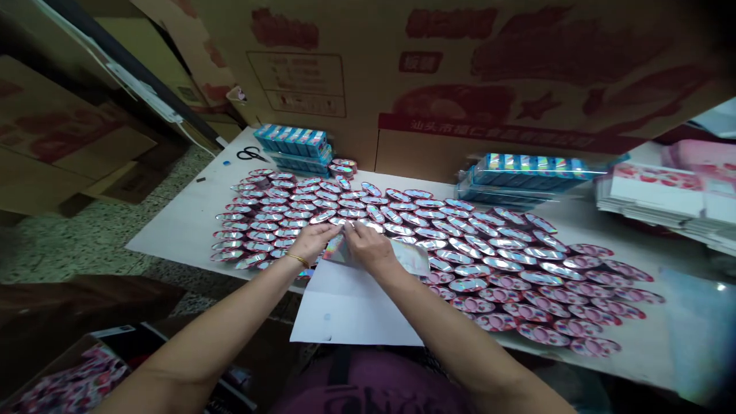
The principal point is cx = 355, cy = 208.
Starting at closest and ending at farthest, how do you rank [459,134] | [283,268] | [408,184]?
[283,268]
[459,134]
[408,184]

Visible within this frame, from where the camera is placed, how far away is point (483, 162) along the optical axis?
0.47m

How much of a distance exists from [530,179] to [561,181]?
0.07m

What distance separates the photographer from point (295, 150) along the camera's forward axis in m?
0.58

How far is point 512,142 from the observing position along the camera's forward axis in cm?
45.7

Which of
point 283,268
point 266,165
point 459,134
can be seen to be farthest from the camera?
point 266,165

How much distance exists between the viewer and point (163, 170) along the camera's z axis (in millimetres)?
1837

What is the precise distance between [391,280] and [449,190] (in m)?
0.51

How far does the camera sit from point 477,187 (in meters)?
0.51

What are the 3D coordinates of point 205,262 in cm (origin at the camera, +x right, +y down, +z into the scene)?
(-48.0, 22.8, 58.1)

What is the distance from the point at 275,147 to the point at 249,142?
1.208 feet

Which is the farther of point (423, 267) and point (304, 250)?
point (423, 267)

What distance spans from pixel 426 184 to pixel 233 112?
92.0 cm

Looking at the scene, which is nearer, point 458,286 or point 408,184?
point 458,286

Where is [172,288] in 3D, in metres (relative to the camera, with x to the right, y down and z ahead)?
(-1.216, 0.706, 1.207)

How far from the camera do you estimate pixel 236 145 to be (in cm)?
83.1

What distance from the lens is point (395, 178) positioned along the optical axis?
69.2 cm

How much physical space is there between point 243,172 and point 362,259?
0.74m

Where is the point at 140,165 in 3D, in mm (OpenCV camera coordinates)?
(-1867, -492, 1576)

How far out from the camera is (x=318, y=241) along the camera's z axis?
0.30 metres

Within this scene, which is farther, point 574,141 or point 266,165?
point 266,165

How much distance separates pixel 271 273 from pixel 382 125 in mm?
527

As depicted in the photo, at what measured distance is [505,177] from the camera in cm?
45.0
